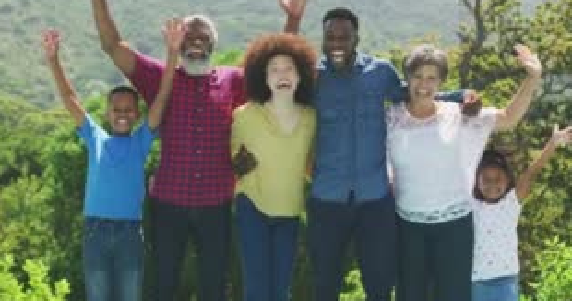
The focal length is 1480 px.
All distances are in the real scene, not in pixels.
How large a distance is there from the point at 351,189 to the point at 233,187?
62 centimetres

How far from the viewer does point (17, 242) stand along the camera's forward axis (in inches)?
1414

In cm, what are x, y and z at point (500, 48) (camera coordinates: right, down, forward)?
(449, -212, 3094)

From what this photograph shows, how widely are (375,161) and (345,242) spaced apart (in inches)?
17.6

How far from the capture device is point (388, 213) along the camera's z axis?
283 inches

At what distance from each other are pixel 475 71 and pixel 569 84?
278 cm

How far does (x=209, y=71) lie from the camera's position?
7429 millimetres

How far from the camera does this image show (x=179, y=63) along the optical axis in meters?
7.37

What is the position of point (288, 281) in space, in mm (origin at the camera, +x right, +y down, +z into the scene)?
(14, 643, 7299)

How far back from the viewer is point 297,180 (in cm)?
723

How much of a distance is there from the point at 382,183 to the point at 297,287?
9.63 meters

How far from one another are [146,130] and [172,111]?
0.21 metres

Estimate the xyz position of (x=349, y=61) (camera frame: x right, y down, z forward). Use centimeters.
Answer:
(31, -43, 720)

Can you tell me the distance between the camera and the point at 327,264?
23.7ft

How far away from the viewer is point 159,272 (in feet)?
24.2

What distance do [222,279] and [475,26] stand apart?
25.6 meters

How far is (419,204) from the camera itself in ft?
23.6

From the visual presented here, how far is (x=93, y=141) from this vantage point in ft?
24.5
